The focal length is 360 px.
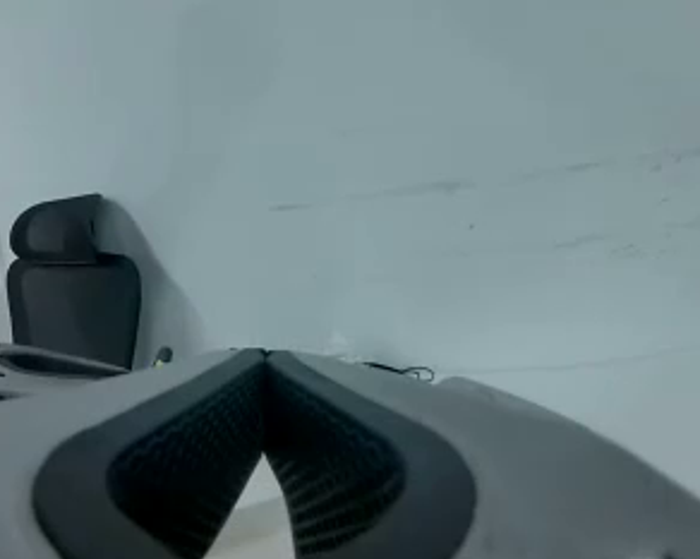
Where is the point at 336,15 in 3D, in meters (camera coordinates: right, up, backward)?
(-0.005, 0.409, -0.476)

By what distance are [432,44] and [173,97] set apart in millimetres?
500

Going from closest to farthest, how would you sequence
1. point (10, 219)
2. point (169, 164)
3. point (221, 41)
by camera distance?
point (221, 41) → point (169, 164) → point (10, 219)

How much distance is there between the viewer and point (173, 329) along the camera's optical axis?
2.649 feet

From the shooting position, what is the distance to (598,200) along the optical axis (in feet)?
1.627

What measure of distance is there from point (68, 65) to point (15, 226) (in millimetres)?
461

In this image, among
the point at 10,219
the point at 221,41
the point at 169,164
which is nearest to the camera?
the point at 221,41

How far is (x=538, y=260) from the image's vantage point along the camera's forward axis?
55.1 centimetres

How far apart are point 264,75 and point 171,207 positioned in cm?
34.6

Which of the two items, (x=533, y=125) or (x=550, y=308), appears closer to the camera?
(x=533, y=125)

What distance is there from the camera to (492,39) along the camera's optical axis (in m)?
0.445

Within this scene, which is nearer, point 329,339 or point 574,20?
point 574,20

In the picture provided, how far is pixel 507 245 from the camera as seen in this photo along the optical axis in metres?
0.554

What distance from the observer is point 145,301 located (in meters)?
0.808

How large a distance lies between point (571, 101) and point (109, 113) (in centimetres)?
90.9

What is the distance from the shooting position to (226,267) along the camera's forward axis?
70.3 cm

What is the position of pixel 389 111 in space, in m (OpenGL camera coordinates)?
(0.068, 0.251, -0.521)

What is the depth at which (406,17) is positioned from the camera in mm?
457

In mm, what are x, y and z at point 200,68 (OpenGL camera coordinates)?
(-275, 390, -561)

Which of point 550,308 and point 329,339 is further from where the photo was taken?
point 329,339

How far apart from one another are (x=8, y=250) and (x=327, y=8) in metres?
1.366

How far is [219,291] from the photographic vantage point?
2.392ft

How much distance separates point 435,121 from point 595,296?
0.366m
